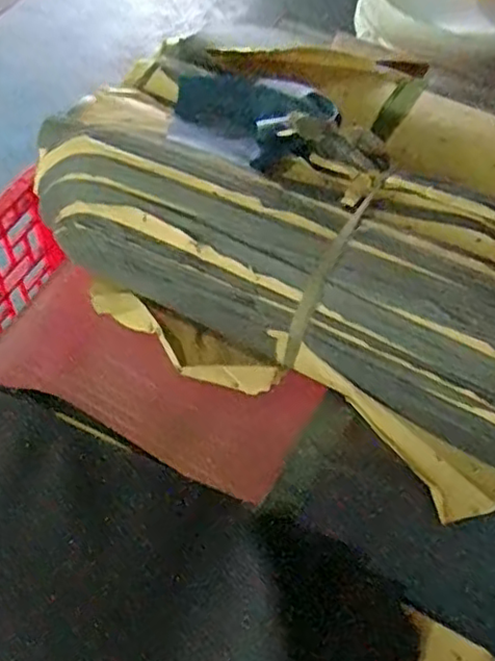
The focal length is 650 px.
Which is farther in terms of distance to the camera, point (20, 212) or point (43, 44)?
point (43, 44)

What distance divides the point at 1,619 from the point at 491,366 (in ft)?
1.545

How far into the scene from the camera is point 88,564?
1.851 ft

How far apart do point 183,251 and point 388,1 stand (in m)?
0.706

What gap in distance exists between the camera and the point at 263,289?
595 millimetres

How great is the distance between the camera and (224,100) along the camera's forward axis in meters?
0.699

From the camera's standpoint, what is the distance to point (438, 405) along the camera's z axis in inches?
22.73

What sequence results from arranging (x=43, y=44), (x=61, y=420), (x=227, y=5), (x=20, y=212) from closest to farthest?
(x=61, y=420) → (x=20, y=212) → (x=43, y=44) → (x=227, y=5)

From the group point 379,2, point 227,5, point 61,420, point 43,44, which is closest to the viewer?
point 61,420

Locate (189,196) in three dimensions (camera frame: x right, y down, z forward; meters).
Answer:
(-0.056, -0.120, 0.616)

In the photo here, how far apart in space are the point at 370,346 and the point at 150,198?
243 mm

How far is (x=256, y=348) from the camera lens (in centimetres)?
63.0

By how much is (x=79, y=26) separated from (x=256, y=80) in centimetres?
138.1

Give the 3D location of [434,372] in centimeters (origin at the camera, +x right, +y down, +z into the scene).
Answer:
(15.6, 3.9, 57.1)

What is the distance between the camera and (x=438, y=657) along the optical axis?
518 mm

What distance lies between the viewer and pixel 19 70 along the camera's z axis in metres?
1.827

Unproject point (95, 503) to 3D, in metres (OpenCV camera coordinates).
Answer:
(-0.145, 0.164, 0.583)

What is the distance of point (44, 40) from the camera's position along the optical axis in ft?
6.021

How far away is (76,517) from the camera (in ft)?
1.885

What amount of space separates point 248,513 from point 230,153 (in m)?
0.350

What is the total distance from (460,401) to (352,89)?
15.25 inches

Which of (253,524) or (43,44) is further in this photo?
(43,44)
